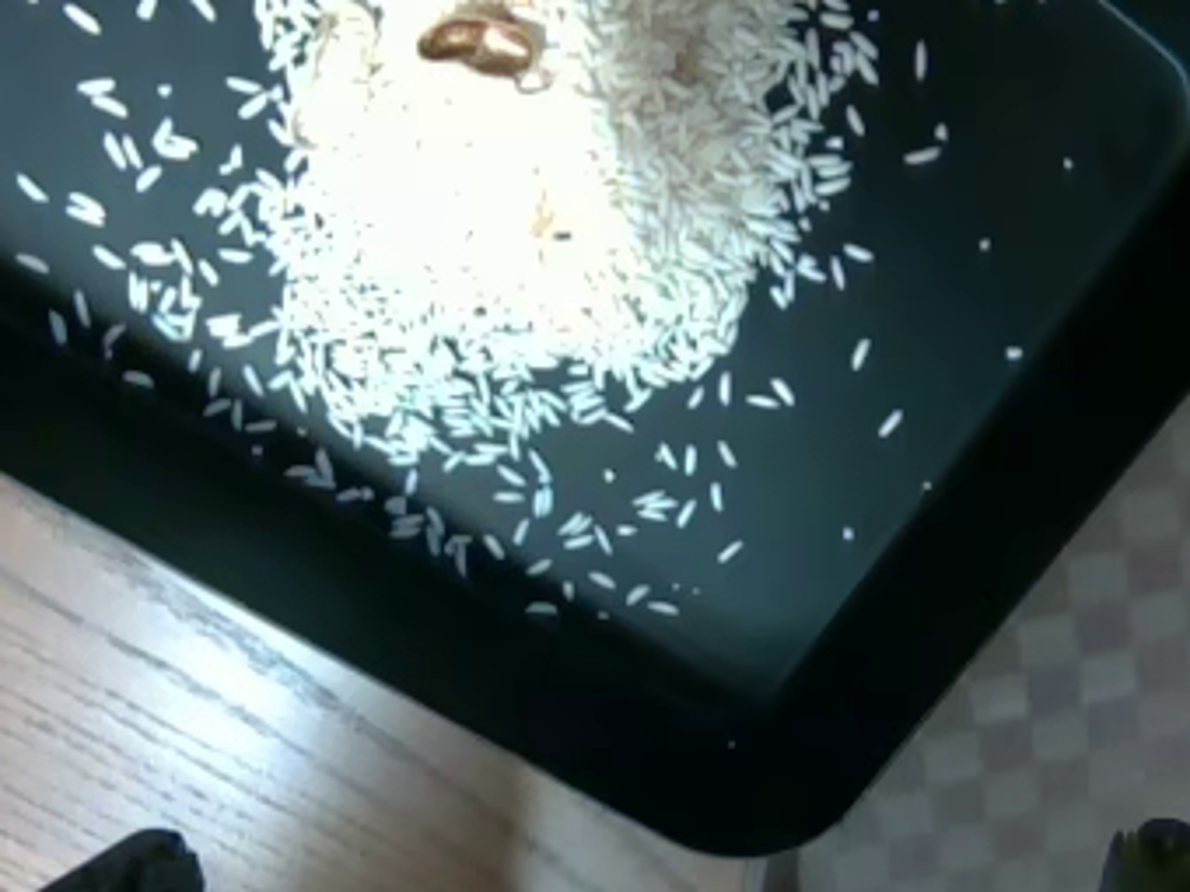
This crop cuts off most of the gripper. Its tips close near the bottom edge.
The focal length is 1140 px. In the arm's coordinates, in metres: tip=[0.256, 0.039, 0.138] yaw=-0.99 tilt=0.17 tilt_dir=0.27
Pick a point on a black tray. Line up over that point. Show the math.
Black tray: at (1167, 120)
Spot straight below the gripper: (608, 444)
Gap right in the image ≈ 0.109 m
Gap up in the image ≈ 0.065 m
Image right, in the arm's axes = (cos(yaw), sin(yaw)) = (cos(-0.99), sin(-0.99)) = (0.549, -0.836)
Image up, in the arm's axes = (-sin(yaw), cos(yaw)) = (0.836, 0.549)
Move = gap right · image right + gap up · image up = 0.109 · (0.549, -0.836) + 0.065 · (0.836, 0.549) = (0.114, -0.055) m
Goal = tip + move = (0.256, 0.039) + (0.114, -0.055) = (0.370, -0.016) m
Length of the move = √(0.114² + (-0.055)²) = 0.127 m
Lined up already (within 0.02 m)? 0.127 ≥ 0.02, so no
